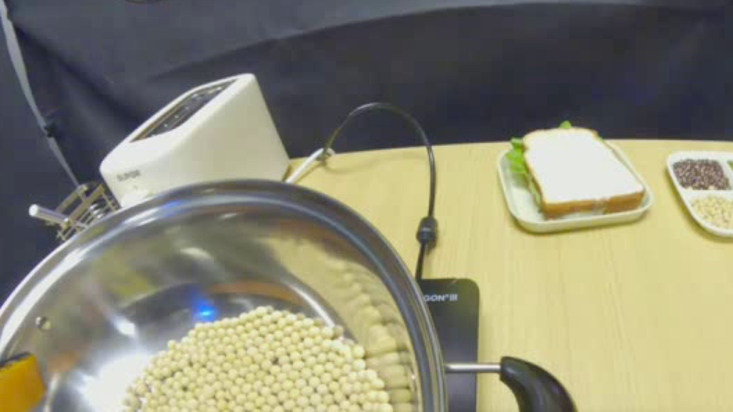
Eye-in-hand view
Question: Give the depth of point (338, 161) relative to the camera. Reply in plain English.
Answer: The z-distance from the camera to point (338, 161) is 61.5 centimeters.

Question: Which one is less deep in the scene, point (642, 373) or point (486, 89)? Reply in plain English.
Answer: Of point (642, 373) and point (486, 89), the one in front from the camera's view is point (642, 373).

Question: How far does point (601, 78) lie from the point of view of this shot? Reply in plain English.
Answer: Seen from the camera, point (601, 78) lies at a depth of 58.0 centimeters.

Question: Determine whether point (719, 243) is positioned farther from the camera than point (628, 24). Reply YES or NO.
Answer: NO

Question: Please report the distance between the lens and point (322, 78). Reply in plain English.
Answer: The z-distance from the camera to point (322, 78) is 65.3 centimeters.

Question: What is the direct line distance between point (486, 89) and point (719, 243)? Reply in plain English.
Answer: Measured point to point, point (486, 89) and point (719, 243) are 42.0 centimeters apart.

